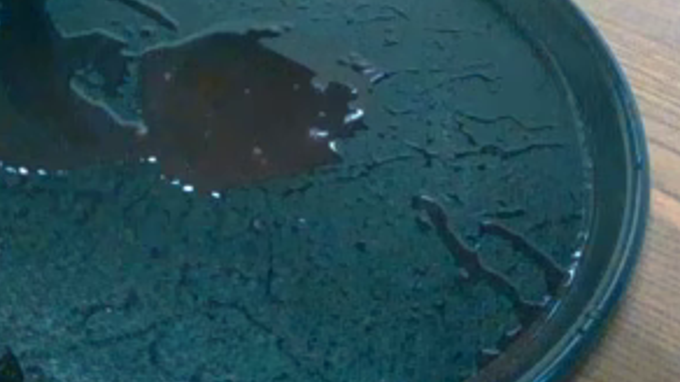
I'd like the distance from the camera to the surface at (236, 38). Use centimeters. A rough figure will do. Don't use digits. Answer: thirty-four centimetres
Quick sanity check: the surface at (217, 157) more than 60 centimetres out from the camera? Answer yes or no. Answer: no
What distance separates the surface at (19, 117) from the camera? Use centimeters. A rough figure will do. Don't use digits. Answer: thirty centimetres
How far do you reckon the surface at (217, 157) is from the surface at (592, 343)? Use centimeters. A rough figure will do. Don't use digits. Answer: fifteen centimetres
